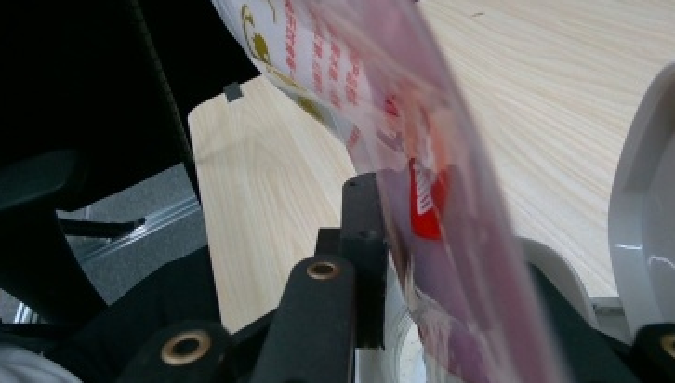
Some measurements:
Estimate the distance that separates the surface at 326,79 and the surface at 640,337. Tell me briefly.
The Euclidean distance from the surface at 326,79 to the surface at 640,337 measures 90mm.

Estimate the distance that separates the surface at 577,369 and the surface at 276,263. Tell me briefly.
The Euclidean distance from the surface at 577,369 to the surface at 276,263 measures 269mm.

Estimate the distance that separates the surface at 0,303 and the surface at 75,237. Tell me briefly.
The Euclidean distance from the surface at 0,303 to the surface at 75,237 measures 275mm.

